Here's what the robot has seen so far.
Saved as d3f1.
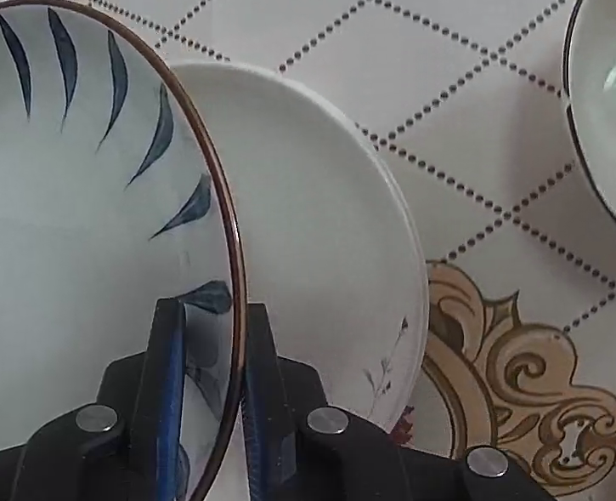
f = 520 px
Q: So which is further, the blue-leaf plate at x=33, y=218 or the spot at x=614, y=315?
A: the spot at x=614, y=315
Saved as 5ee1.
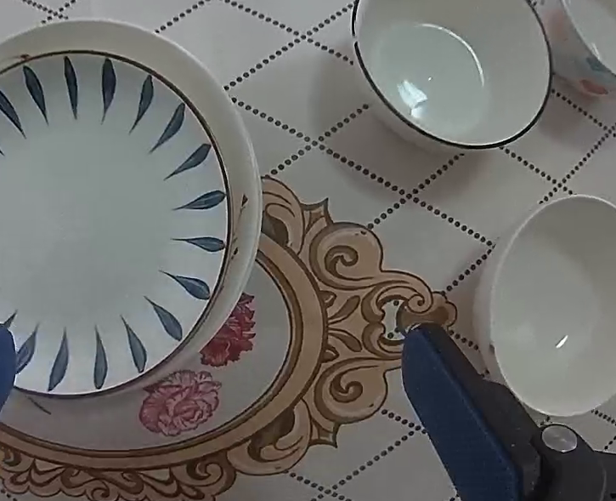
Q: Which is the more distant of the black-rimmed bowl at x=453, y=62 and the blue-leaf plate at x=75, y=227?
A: the black-rimmed bowl
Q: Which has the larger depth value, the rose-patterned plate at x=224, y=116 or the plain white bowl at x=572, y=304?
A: the plain white bowl
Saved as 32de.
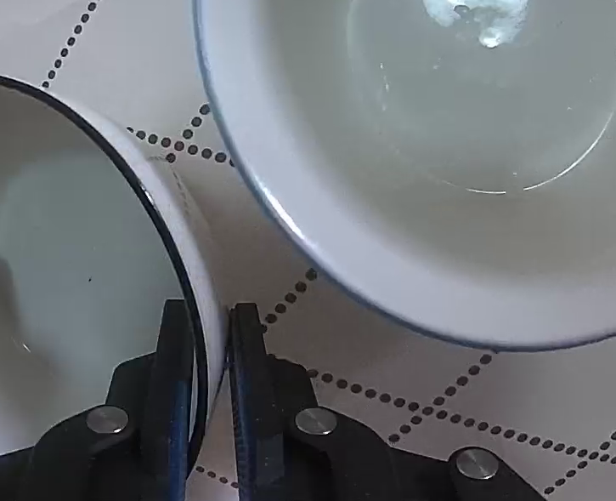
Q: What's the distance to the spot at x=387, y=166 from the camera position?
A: approximately 0.143 m
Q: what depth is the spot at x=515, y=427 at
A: approximately 0.150 m
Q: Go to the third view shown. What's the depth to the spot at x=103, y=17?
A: approximately 0.152 m
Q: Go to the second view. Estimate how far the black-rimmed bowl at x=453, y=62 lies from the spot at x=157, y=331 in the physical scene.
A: approximately 0.232 m
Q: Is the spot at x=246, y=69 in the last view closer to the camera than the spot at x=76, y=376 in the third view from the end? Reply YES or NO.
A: YES
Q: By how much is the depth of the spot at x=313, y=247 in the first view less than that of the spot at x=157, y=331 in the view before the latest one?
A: 0.047 m
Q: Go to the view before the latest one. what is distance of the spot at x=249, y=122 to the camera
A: approximately 0.291 m
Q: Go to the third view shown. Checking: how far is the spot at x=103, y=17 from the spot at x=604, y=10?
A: approximately 0.157 m
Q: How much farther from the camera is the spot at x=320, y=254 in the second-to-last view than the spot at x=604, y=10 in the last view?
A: 0.172 m
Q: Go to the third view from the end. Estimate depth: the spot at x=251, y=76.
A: approximately 0.193 m
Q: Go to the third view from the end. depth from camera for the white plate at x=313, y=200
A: approximately 0.195 m
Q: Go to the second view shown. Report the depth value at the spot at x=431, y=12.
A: approximately 0.289 m
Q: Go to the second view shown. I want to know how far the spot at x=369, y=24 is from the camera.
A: approximately 0.277 m
